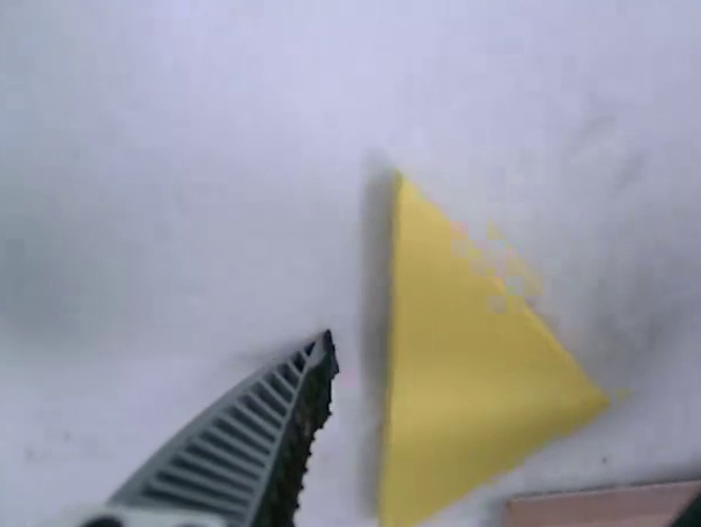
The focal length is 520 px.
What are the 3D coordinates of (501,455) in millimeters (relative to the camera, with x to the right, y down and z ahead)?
(39, 50, 139)

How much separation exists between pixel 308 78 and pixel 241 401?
6.2 centimetres

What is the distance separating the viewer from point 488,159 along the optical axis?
0.103 m

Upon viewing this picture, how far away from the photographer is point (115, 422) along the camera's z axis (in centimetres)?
13.9

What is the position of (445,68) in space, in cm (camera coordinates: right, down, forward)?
(1.7, -3.5, 9.4)

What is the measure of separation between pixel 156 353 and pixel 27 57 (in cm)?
6.8

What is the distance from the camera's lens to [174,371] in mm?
129

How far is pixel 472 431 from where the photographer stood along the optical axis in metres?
0.134

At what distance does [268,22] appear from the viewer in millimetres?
90

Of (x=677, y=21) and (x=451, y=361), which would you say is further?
(x=451, y=361)

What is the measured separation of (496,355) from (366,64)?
0.073m

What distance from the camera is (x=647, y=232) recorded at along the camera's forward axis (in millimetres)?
111

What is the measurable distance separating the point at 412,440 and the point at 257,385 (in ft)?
0.163

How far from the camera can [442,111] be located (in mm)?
97

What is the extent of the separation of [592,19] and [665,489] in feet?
0.411

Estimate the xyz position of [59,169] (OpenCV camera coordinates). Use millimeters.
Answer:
(-57, -19, 104)

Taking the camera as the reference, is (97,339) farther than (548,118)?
Yes

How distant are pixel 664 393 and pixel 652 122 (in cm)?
7.3

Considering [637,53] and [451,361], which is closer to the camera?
[637,53]

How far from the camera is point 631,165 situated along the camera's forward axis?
0.336ft

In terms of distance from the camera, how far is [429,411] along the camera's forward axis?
13.3 centimetres
